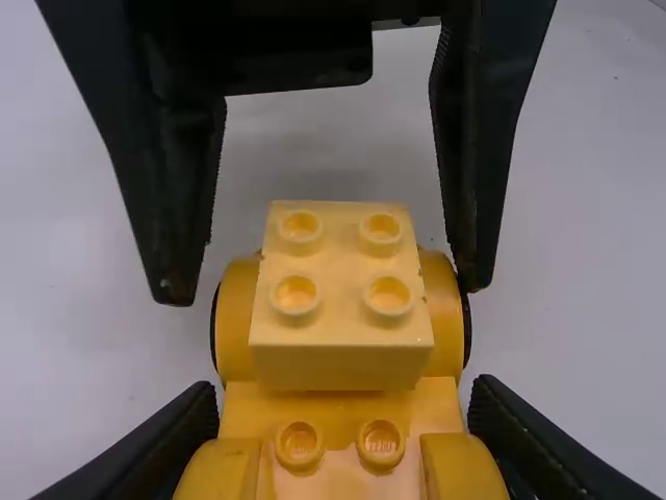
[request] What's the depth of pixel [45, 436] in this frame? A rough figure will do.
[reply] Around 103 millimetres
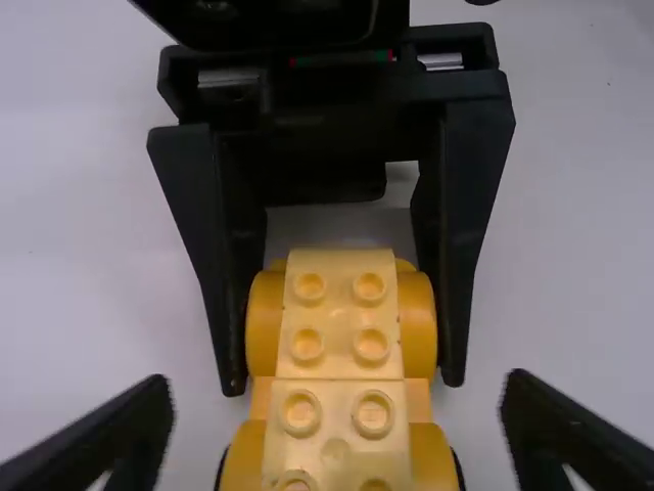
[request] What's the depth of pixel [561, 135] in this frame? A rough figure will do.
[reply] Around 203 millimetres
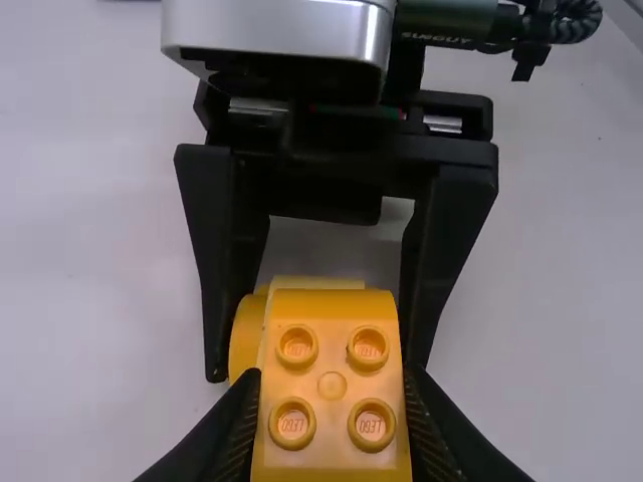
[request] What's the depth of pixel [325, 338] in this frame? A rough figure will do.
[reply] Around 91 millimetres
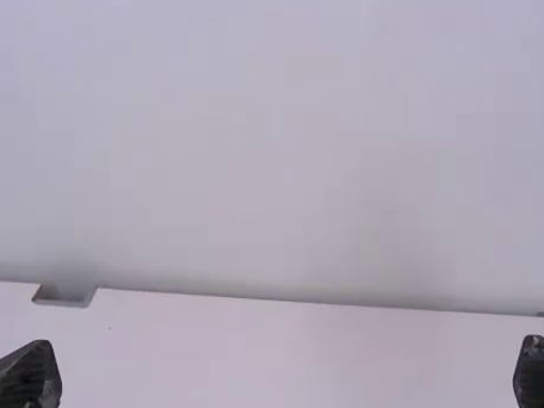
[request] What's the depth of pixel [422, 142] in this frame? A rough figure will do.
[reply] Around 461 millimetres
